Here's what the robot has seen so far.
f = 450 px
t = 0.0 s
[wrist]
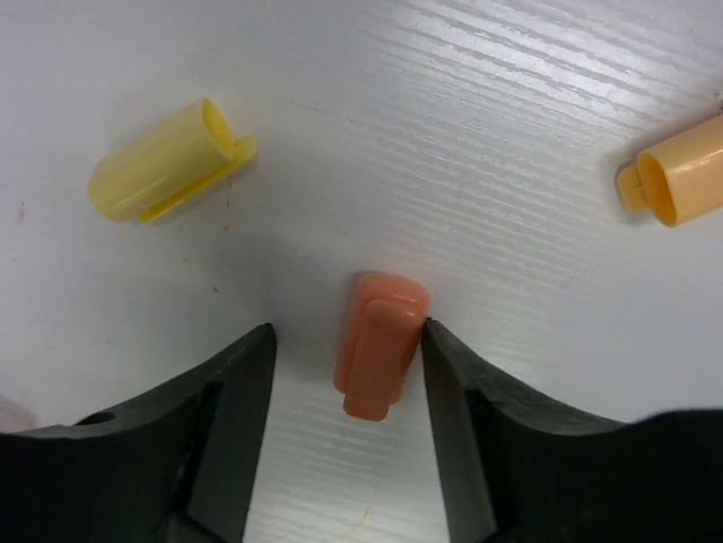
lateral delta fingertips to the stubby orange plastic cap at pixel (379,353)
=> right 1 cm
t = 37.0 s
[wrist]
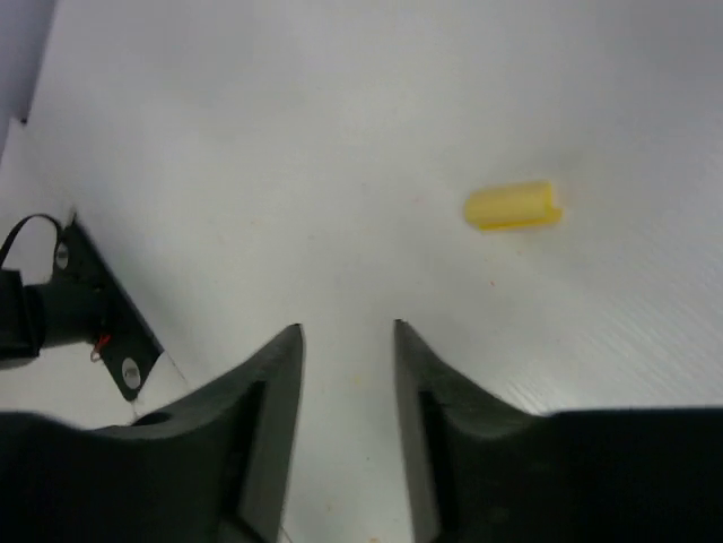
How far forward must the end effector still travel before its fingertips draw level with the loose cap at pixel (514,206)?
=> about 8 cm
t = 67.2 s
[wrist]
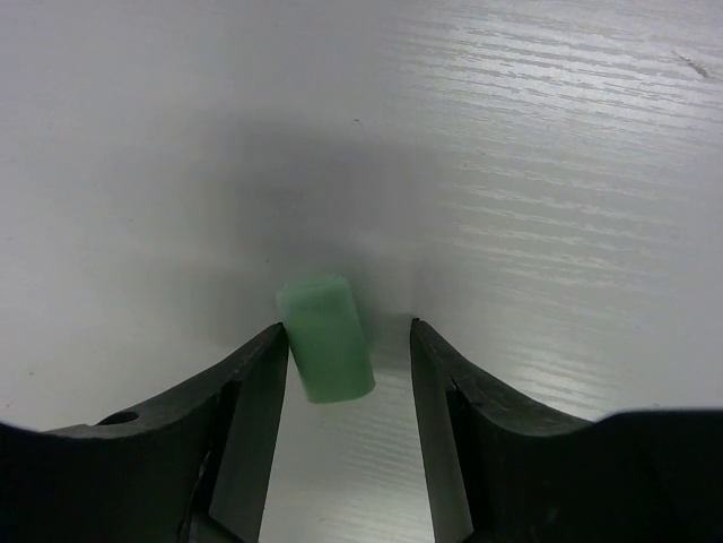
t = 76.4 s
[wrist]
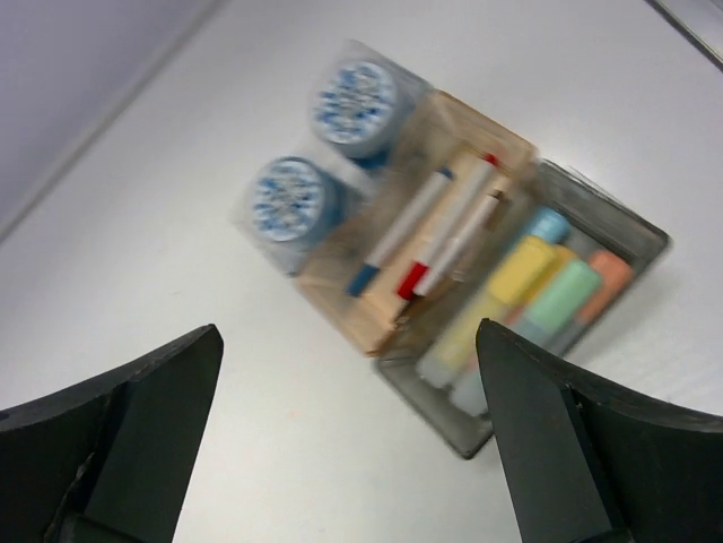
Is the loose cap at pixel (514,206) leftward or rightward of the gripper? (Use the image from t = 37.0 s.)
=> right
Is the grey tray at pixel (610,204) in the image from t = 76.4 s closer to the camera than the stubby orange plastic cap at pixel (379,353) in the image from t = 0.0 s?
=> no
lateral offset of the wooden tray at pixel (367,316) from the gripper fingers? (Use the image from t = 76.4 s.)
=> right 1 cm
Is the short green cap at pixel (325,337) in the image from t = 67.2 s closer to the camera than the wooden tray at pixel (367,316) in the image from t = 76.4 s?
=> yes
